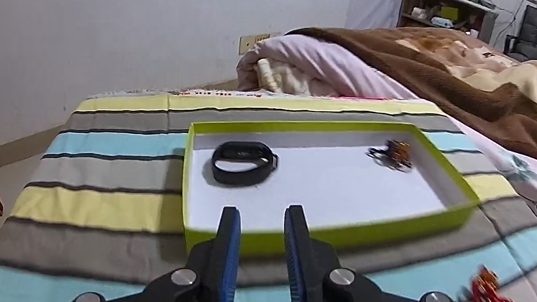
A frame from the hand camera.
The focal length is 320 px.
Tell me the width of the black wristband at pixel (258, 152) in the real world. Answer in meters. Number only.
0.068
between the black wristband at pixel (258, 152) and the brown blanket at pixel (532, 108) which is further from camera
brown blanket
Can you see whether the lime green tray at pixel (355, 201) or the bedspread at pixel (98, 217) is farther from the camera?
lime green tray
